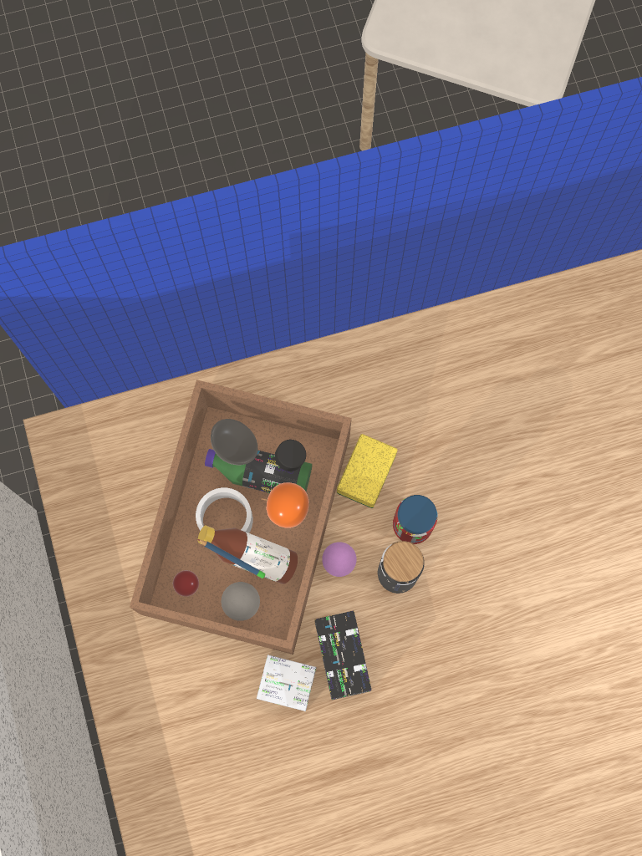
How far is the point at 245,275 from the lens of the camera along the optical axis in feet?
7.48

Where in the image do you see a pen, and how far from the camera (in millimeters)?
(232, 558), 1898 millimeters

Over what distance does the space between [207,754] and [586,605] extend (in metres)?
0.66

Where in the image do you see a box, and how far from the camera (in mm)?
(286,683), 1930 mm

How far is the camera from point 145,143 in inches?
116.81

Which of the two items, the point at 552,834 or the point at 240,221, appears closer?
the point at 552,834

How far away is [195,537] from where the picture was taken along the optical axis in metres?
2.02

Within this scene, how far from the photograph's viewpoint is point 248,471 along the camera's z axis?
1979 millimetres

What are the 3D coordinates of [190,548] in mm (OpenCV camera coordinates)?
(-218, 201, 2010)

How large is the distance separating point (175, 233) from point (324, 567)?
23.95 inches

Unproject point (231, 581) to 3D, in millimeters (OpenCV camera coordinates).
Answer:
(-149, 254, 1997)

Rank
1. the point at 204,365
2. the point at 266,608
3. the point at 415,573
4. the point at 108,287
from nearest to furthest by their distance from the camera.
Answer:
1. the point at 415,573
2. the point at 266,608
3. the point at 108,287
4. the point at 204,365

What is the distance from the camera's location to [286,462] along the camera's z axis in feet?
6.42

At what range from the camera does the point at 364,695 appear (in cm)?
195.4

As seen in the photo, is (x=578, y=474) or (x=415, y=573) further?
(x=578, y=474)

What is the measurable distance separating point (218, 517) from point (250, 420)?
17.4 cm

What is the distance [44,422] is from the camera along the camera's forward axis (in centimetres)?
206.7

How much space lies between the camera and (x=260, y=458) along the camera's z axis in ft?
6.51

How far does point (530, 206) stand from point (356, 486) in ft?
2.40
